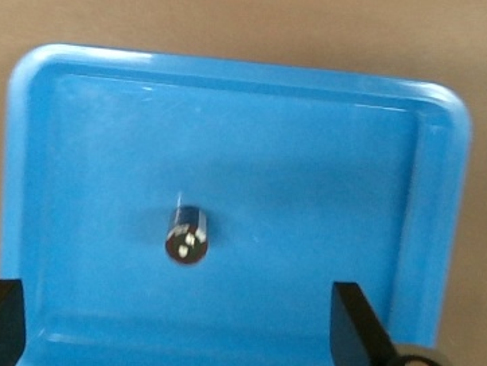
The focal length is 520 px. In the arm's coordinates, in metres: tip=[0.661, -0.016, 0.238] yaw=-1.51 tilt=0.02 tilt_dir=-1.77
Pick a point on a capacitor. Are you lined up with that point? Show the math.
Capacitor: at (186, 233)
Where the gripper would land: (191, 165)
Error right in the picture ≈ -0.003 m
Error up in the picture ≈ -0.040 m
Picture right, in the arm's axes = (cos(yaw), sin(yaw)) = (cos(-1.51), sin(-1.51)) = (0.061, -0.998)
Picture up, in the arm's axes = (-sin(yaw), cos(yaw)) = (0.998, 0.061)
Move = error right × picture right + error up × picture up = -0.003 × (0.061, -0.998) + (-0.040) × (0.998, 0.061) = (-0.040, 0.001) m
New position = tip + move = (0.661, -0.016) + (-0.040, 0.001) = (0.621, -0.015) m
Distance to move = √((-0.040)² + 0.001²) = 0.040 m
Lined up (within 0.02 m)? 0.040 ≥ 0.02, so no
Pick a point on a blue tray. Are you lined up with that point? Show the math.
Blue tray: at (313, 175)
Where the gripper would land: (191, 165)
Error right in the picture ≈ 0.097 m
Error up in the picture ≈ -0.011 m
Picture right, in the arm's axes = (cos(yaw), sin(yaw)) = (cos(-1.51), sin(-1.51)) = (0.061, -0.998)
Picture up, in the arm's axes = (-sin(yaw), cos(yaw)) = (0.998, 0.061)
Move = error right × picture right + error up × picture up = 0.097 × (0.061, -0.998) + (-0.011) × (0.998, 0.061) = (-0.005, -0.097) m
New position = tip + move = (0.661, -0.016) + (-0.005, -0.097) = (0.656, -0.113) m
Distance to move = √((-0.005)² + (-0.097)²) = 0.097 m
Lined up (within 0.02 m)? 0.097 ≥ 0.02, so no
